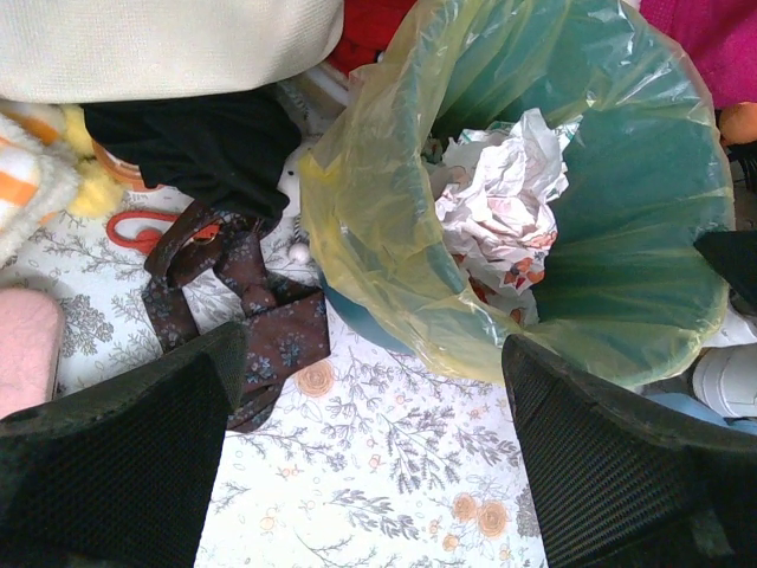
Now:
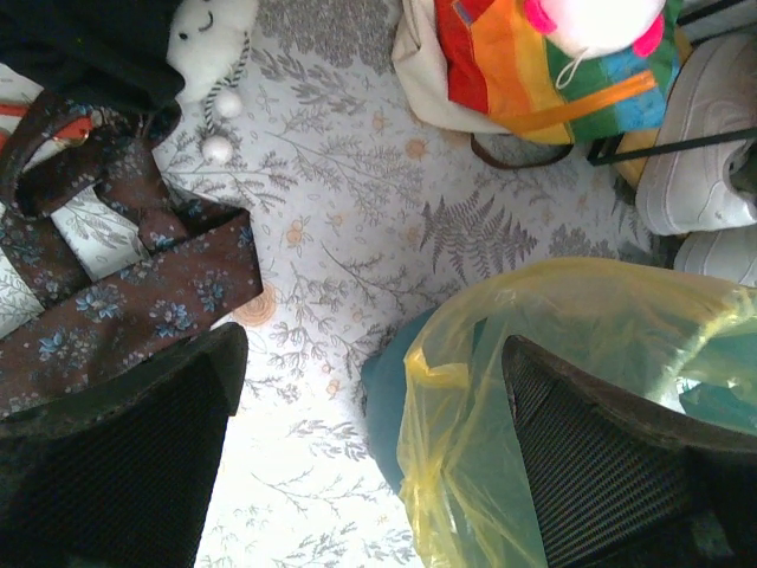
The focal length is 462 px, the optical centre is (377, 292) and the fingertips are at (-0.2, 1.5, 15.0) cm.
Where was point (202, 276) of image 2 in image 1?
[285, 336]
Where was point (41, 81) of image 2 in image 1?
[198, 197]
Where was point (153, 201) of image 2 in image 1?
[256, 279]
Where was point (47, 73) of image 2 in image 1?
[204, 193]
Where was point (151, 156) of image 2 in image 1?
[259, 246]
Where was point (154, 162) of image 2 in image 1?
[260, 251]
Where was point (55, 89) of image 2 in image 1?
[208, 202]
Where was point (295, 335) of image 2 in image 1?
[346, 409]
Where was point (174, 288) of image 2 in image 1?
[263, 343]
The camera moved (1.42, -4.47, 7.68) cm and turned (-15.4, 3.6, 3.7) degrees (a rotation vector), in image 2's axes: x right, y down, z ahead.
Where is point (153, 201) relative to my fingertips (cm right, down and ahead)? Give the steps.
Match in image 1: (256, 279)
Lens distortion: small
With the camera's turn undone = (256, 279) rotated by (15.4, -3.6, -3.7) degrees = (213, 159)
Parallax in x = 213 - 153 = 60 px
Pixels from centre = 213 - 377 = -164 px
Depth = (focal length * move right - pixels from centre * move ahead) / parallax = (462 * 1.42 - (-164) * 7.68) / 60 = (656.04 - (-1259.52)) / 60 = 1915.56 / 60 = 31.9 cm
Right of the camera ~ -15.7 cm
Down from the camera ~ -6.3 cm
From the fingertips = (right, down, depth) - fingertips = (-15.7, -6.3, 31.9) - (-0.2, 1.5, 15.0) = (-15.5, -7.8, 16.9) cm
If I closed now, would that point be between the fingertips? no
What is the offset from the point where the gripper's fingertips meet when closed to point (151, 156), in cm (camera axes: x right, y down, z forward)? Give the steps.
Match in image 1: (259, 246)
Lens distortion: small
With the camera's turn undone = (259, 246) rotated by (15.4, -3.6, -3.7) degrees = (211, 121)
Parallax in x = 211 - 151 = 60 px
Pixels from centre = 211 - 377 = -166 px
Depth = (focal length * move right - pixels from centre * move ahead) / parallax = (462 * 1.42 - (-166) * 7.68) / 60 = (656.04 - (-1274.88)) / 60 = 1930.92 / 60 = 32.2 cm
Right of the camera ~ -15.9 cm
Down from the camera ~ -9.6 cm
From the fingertips = (right, down, depth) - fingertips = (-15.9, -9.6, 32.2) - (-0.2, 1.5, 15.0) = (-15.7, -11.1, 17.2) cm
If I closed now, would that point be between the fingertips? no
